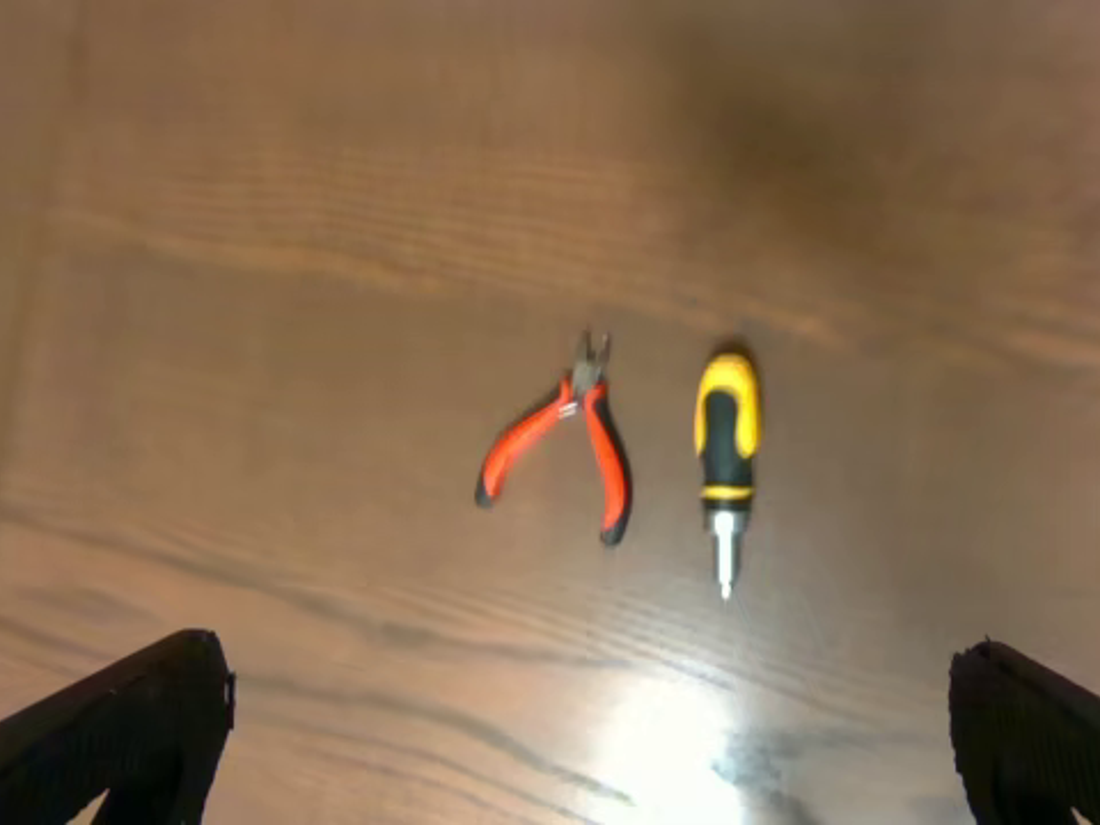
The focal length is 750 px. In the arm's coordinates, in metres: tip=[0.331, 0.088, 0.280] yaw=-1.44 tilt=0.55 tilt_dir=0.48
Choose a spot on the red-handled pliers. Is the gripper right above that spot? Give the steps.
Red-handled pliers: pixel (578, 397)
Where the gripper would land: (705, 518)
Error right in the picture: about -0.068 m
Error up in the picture: about 0.061 m
Picture right, in the arm's axes = (cos(yaw), sin(yaw)) = (cos(-1.44), sin(-1.44)) = (0.130, -0.991)
Picture up, in the arm's axes = (-sin(yaw), cos(yaw)) = (0.991, 0.130)
Move = error right * picture right + error up * picture up = -0.068 * (0.130, -0.991) + 0.061 * (0.991, 0.130) = (0.052, 0.075) m
Target = tip + move = (0.331, 0.088) + (0.052, 0.075) = (0.383, 0.163) m
Distance to move = sqrt(0.052^2 + 0.075^2) = 0.091 m
Lined up (within 0.02 m)? 0.091 >= 0.02, so no
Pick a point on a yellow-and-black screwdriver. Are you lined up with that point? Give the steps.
Yellow-and-black screwdriver: pixel (727, 411)
Where the gripper would land: (705, 518)
Error right in the picture: about 0.011 m
Error up in the picture: about 0.052 m
Picture right, in the arm's axes = (cos(yaw), sin(yaw)) = (cos(-1.44), sin(-1.44)) = (0.130, -0.991)
Picture up, in the arm's axes = (-sin(yaw), cos(yaw)) = (0.991, 0.130)
Move = error right * picture right + error up * picture up = 0.011 * (0.130, -0.991) + 0.052 * (0.991, 0.130) = (0.053, -0.004) m
Target = tip + move = (0.331, 0.088) + (0.053, -0.004) = (0.384, 0.084) m
Distance to move = sqrt(0.053^2 + (-0.004)^2) = 0.053 m
Lined up (within 0.02 m)? 0.053 >= 0.02, so no
